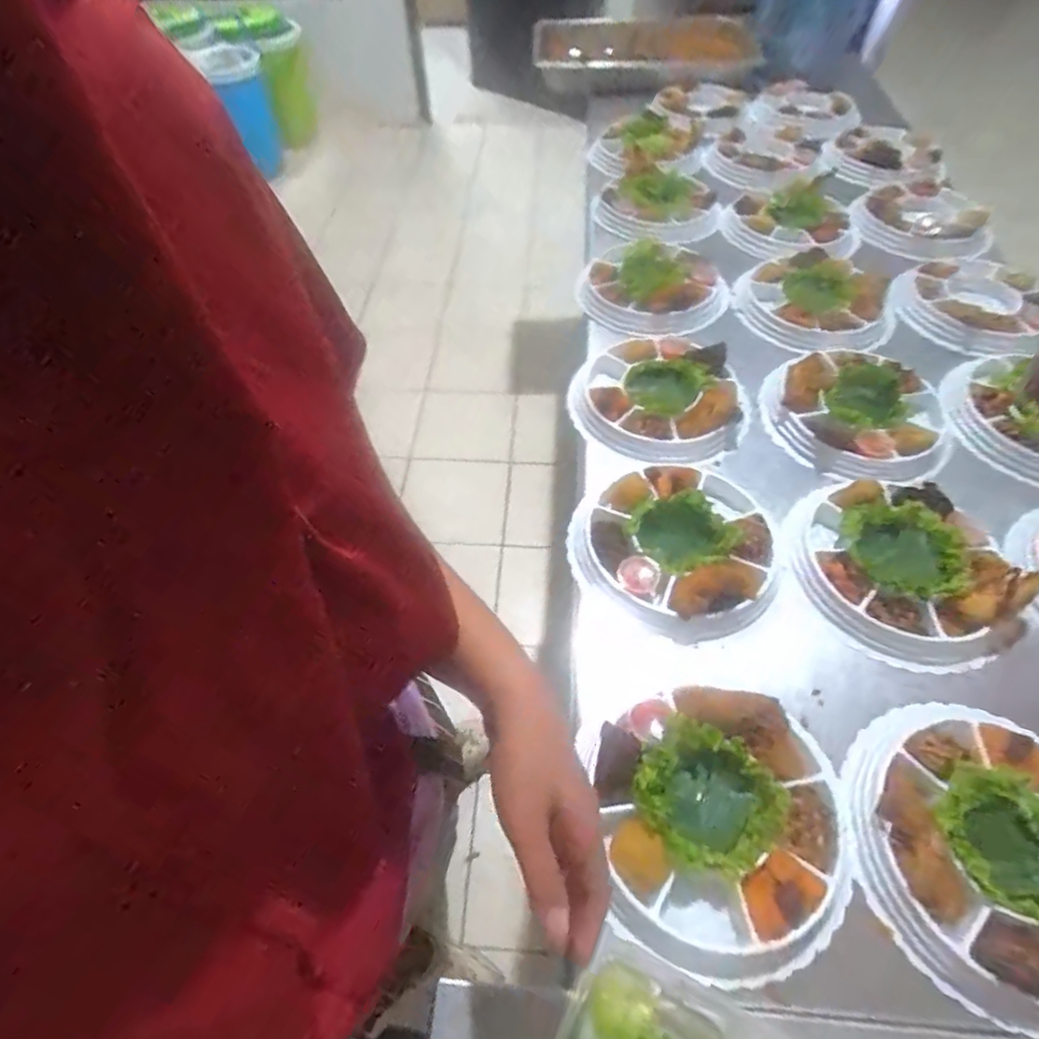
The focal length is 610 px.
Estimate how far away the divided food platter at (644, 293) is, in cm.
92.5
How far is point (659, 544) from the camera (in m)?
0.624
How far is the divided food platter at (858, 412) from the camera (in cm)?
76.3
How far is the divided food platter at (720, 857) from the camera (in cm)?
48.2
